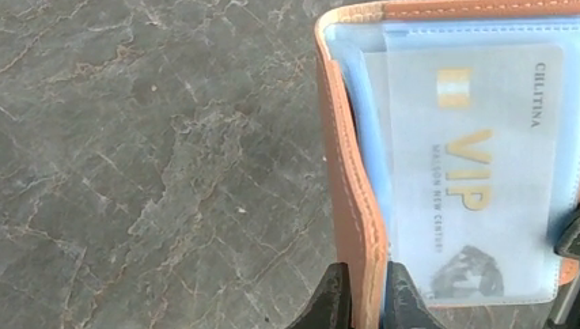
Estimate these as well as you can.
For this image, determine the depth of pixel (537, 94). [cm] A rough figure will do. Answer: 14 cm
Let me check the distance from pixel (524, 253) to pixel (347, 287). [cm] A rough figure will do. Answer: 8 cm
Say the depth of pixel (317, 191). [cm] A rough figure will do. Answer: 35 cm
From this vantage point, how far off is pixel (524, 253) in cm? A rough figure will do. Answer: 17 cm
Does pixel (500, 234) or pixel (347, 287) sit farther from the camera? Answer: pixel (500, 234)
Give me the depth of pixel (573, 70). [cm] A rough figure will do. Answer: 14 cm
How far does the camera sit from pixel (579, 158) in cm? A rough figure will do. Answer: 15 cm
